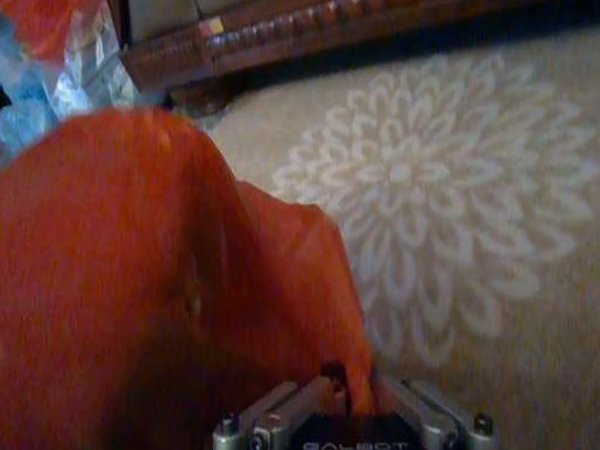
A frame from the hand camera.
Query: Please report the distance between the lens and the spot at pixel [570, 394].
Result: approximately 28.7cm
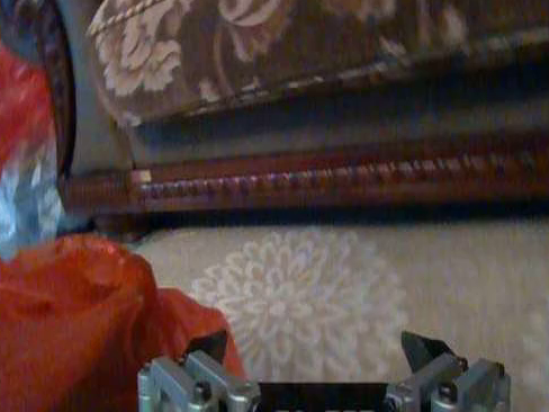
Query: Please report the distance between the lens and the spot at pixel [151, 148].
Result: approximately 85.8cm
